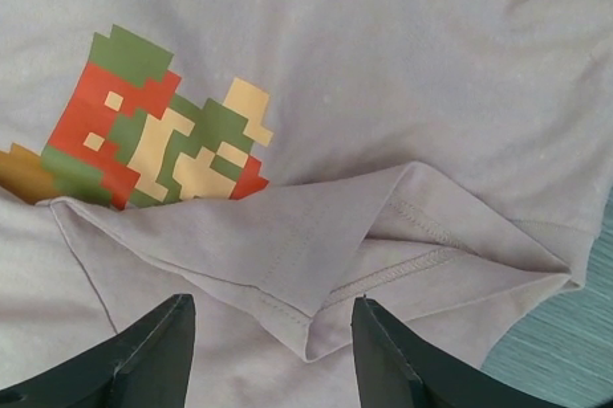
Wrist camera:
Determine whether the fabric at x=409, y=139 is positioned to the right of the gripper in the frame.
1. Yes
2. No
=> 1.
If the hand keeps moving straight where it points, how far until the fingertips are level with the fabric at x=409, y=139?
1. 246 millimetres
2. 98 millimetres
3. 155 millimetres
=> 2.
